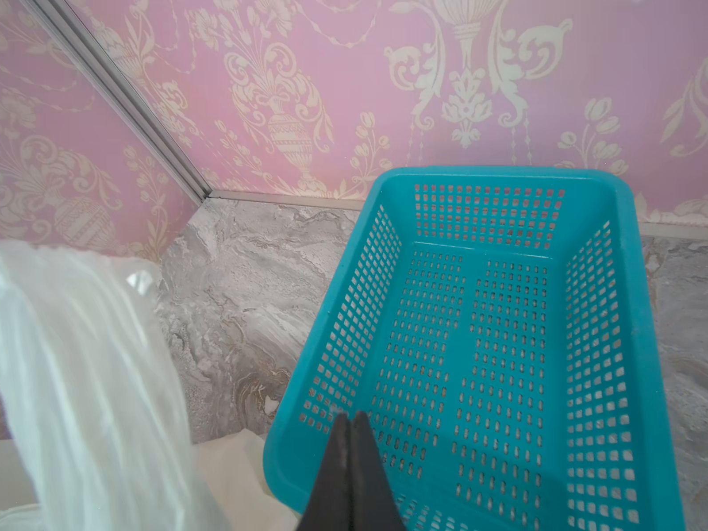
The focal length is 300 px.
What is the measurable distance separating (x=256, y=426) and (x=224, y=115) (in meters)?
0.470

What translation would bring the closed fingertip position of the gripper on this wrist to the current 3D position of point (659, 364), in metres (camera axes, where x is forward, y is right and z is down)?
(0.113, 0.212, 0.015)

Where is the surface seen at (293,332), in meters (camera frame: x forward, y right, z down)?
(0.425, -0.086, 0.089)

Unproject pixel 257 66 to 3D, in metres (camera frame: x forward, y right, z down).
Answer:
(0.417, -0.138, -0.266)

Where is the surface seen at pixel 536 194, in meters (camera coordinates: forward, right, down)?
(0.339, 0.207, -0.075)

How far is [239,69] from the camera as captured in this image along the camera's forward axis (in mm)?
431

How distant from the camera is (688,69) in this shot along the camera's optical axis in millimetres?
264

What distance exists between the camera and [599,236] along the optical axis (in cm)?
30.0

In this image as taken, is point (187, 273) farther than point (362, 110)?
Yes

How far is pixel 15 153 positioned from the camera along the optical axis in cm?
44.7

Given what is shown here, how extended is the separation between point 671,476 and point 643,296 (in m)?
0.115

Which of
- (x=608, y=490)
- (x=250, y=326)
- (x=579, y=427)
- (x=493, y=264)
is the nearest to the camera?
(x=608, y=490)

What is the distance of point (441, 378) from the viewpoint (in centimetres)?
33.8

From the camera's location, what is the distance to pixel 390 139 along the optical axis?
0.432 meters

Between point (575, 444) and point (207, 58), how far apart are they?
0.621 metres

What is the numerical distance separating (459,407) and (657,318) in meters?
0.224

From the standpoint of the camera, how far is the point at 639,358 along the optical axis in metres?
0.214

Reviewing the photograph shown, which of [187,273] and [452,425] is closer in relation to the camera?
[452,425]

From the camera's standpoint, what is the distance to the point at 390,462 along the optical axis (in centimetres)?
30.9

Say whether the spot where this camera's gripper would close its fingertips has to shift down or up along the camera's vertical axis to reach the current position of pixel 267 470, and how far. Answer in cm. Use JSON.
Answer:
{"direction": "down", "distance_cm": 10.3}

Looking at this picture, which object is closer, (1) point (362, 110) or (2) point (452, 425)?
(2) point (452, 425)

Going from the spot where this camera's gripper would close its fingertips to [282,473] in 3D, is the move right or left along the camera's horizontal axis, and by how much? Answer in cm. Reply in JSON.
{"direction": "left", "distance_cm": 5.4}

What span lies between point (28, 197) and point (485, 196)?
2.261 ft

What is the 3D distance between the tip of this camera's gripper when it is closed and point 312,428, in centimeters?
21.1

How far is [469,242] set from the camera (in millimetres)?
412

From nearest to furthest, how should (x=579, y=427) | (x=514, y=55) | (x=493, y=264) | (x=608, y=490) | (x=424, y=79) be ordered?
1. (x=608, y=490)
2. (x=579, y=427)
3. (x=514, y=55)
4. (x=424, y=79)
5. (x=493, y=264)

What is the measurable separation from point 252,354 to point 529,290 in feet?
1.218
